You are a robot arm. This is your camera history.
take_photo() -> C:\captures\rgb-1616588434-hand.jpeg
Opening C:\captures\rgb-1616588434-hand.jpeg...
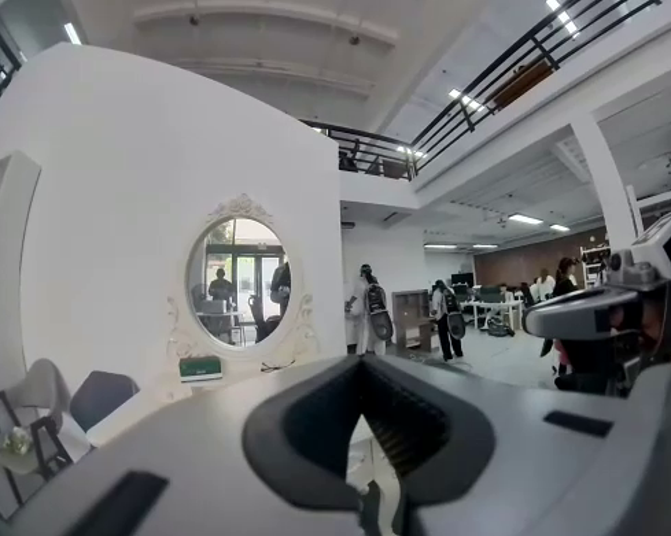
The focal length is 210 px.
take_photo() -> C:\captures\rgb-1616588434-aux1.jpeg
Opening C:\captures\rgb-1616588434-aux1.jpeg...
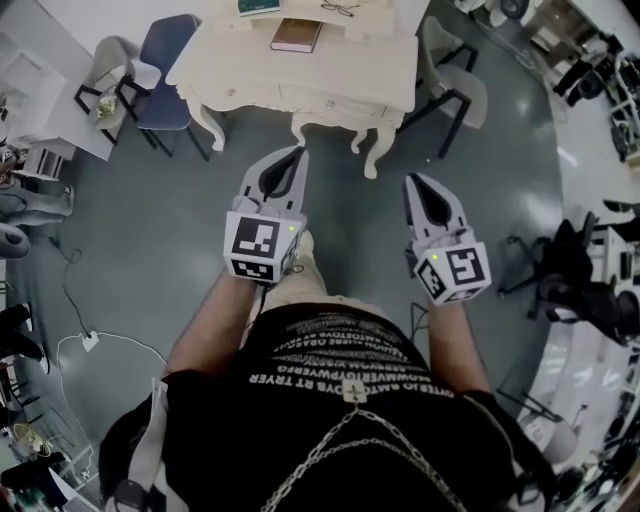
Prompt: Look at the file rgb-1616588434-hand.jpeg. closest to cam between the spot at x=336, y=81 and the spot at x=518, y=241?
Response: the spot at x=336, y=81

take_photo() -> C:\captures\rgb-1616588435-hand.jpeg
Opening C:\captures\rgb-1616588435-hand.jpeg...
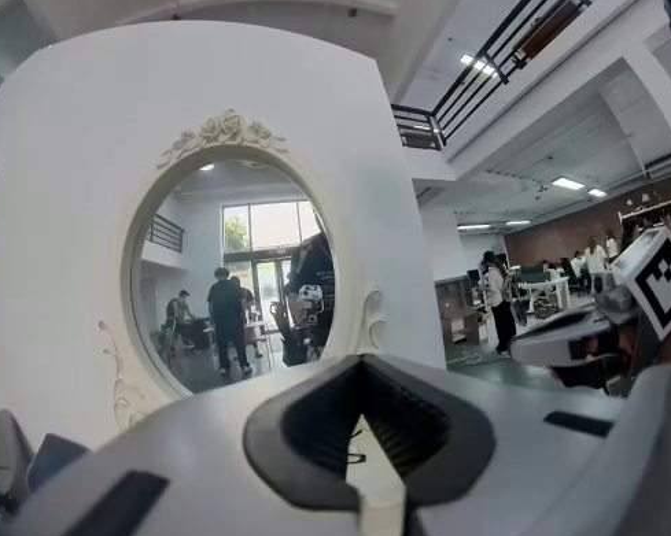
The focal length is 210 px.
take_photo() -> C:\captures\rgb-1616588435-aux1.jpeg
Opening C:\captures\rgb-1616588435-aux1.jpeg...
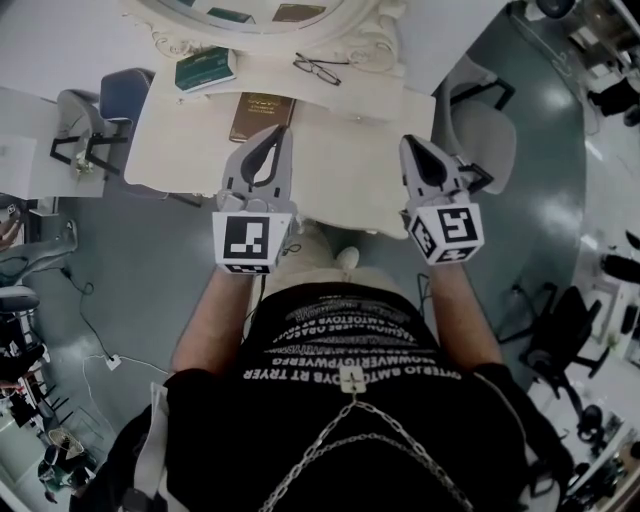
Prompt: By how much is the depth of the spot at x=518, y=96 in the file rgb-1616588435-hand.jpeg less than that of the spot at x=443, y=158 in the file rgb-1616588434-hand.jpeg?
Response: 4.2 ft

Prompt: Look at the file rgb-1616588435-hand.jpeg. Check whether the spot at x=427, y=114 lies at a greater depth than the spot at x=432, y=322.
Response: yes

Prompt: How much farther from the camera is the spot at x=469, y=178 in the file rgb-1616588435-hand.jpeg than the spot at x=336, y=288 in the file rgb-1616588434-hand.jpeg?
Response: 4.6 ft

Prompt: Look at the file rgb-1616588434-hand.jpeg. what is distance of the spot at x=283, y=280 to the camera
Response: 3.2 ft

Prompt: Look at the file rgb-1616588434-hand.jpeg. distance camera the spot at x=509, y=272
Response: 15.9 ft

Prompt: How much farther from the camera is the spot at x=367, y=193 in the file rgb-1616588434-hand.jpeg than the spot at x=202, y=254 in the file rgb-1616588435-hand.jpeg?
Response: 7.7 ft

